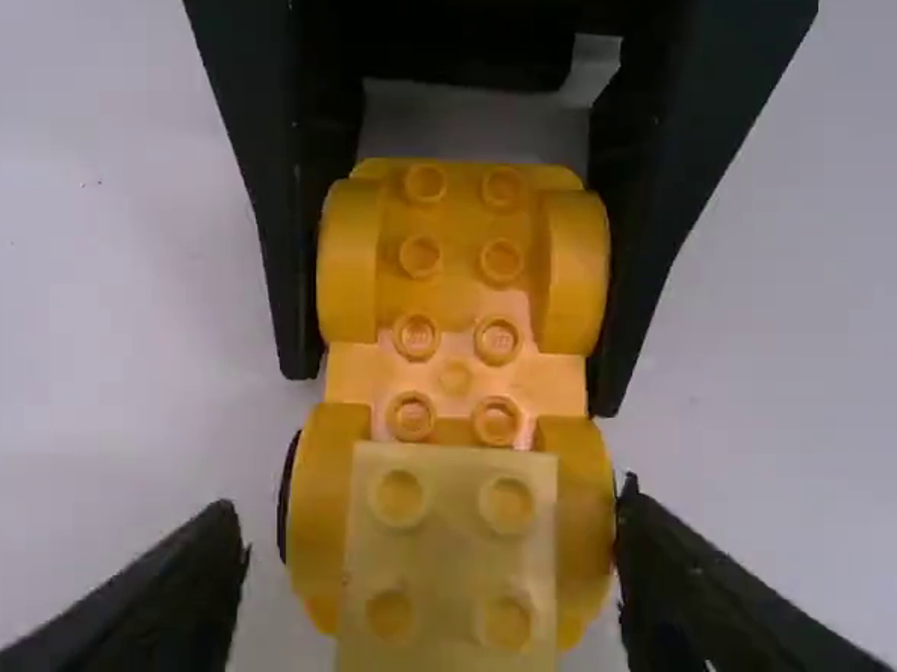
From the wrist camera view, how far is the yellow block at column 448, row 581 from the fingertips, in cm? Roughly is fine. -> 1 cm
